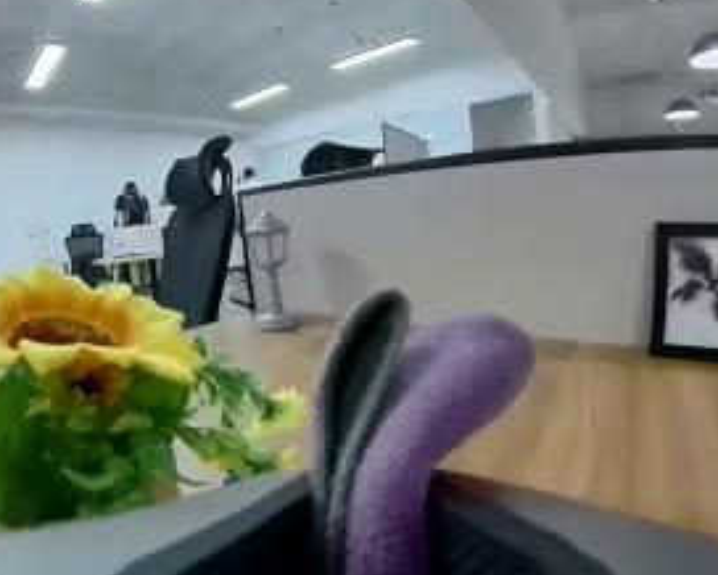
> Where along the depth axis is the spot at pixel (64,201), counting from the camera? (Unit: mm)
The spot at pixel (64,201) sits about 4490 millimetres away.
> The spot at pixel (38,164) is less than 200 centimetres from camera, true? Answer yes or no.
no
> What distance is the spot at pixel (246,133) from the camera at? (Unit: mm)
Maybe 6064 millimetres.
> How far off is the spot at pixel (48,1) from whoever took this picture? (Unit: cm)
That's 276.7 centimetres.
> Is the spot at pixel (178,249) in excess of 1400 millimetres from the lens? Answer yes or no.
no
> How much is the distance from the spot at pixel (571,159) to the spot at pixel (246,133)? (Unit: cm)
The distance is about 644.6 centimetres.
